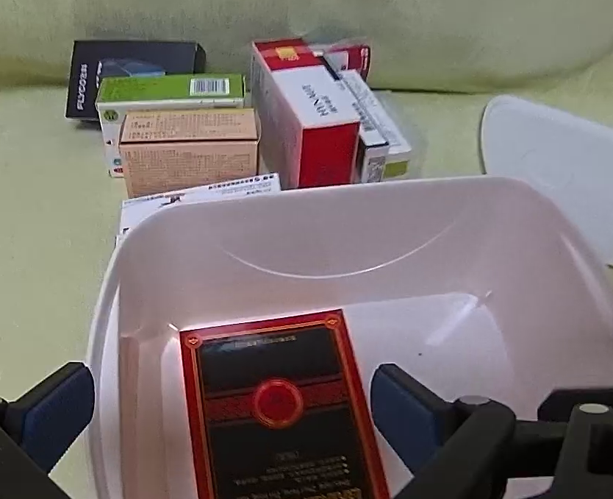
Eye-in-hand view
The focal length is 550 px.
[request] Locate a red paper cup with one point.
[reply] not in frame
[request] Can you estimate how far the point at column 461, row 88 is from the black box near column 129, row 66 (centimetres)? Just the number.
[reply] 36.8
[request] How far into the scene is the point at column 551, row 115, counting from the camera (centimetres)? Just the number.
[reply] 58.9
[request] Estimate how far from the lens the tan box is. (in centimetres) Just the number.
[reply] 39.9
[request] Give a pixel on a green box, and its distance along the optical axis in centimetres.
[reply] column 171, row 92, 42.3 cm
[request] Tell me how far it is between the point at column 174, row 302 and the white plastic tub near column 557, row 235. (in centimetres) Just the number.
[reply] 25.1
